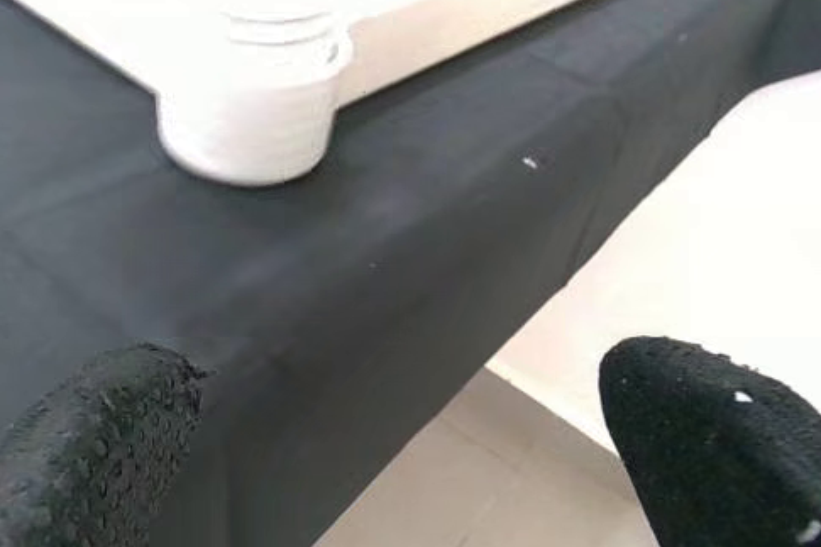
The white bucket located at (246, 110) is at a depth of 19.7 centimeters.
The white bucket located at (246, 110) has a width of 4.8 centimeters.
